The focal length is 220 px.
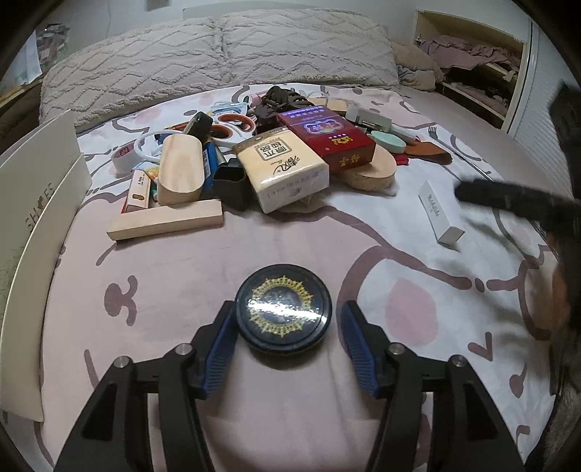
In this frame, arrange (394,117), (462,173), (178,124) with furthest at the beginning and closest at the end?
1. (394,117)
2. (178,124)
3. (462,173)

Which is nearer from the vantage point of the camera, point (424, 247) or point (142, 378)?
point (142, 378)

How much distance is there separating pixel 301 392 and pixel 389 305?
70 millimetres

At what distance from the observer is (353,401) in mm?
88

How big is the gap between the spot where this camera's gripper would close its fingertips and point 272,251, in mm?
39

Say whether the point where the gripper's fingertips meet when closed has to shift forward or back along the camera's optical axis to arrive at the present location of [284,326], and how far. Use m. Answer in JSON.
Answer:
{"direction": "back", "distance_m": 0.030}

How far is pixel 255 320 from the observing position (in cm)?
10.2

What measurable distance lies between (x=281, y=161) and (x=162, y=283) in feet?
0.380

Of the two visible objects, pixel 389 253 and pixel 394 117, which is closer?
pixel 389 253

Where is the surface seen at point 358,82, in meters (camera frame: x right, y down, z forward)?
(0.243, -0.577, 0.583)

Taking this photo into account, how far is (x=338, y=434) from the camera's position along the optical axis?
77 millimetres

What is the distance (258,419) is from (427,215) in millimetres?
204

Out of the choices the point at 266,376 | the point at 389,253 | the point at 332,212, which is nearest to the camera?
the point at 266,376

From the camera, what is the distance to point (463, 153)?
28.4cm

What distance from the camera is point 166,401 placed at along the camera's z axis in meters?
0.049

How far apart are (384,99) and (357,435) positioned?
0.604 m

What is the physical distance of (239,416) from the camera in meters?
0.083

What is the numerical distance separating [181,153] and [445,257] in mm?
238

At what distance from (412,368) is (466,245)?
0.157m

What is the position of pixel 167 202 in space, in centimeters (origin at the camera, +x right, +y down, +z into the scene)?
(-9.3, -3.7, 15.2)

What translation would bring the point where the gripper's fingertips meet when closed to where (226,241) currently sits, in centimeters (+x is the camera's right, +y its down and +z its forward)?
(-4.2, -4.1, 2.1)

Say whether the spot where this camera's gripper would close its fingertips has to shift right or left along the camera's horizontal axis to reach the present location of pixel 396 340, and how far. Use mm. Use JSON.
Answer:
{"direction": "right", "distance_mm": 61}

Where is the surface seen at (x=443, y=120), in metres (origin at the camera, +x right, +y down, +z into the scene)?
(0.484, -0.404, 0.482)

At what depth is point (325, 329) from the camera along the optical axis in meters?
0.101

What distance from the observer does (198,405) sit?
0.085 metres

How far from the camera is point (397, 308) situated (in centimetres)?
11.9
